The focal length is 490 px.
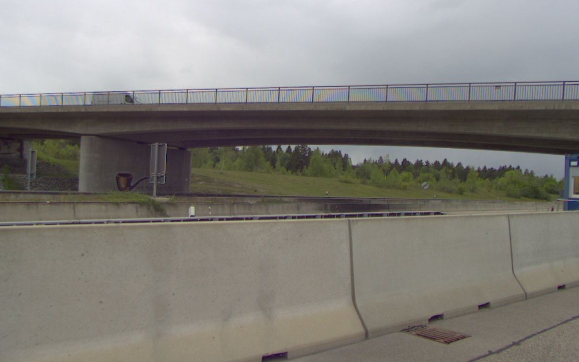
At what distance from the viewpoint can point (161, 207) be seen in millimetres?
25566

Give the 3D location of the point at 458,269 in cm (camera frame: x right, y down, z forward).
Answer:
(212, 109, 666)

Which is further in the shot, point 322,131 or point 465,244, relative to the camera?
point 322,131

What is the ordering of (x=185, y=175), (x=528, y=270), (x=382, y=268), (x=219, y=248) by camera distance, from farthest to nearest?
1. (x=185, y=175)
2. (x=528, y=270)
3. (x=382, y=268)
4. (x=219, y=248)

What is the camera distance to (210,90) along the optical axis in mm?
37957

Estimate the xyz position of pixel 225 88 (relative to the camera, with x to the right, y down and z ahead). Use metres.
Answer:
(-4.91, -6.78, 37.39)

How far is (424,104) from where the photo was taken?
33867 millimetres

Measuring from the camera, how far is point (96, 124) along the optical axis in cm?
4282

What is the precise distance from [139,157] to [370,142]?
2197 cm

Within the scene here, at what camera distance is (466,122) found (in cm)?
3522

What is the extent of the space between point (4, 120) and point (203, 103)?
71.3 feet

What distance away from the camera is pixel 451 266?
654cm

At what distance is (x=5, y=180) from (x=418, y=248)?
157 ft

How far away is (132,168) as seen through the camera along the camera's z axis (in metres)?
46.3

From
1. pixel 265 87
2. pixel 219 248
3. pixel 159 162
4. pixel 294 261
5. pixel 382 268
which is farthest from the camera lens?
pixel 265 87

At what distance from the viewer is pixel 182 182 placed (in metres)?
51.4

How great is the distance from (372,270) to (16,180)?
152 ft

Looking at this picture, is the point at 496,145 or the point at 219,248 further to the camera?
the point at 496,145

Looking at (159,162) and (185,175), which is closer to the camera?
(159,162)

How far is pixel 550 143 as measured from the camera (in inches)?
1528

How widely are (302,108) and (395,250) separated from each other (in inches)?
1204

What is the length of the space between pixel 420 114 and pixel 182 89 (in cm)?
1773

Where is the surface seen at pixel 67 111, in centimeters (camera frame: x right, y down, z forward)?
(-1957, -594, 4148)
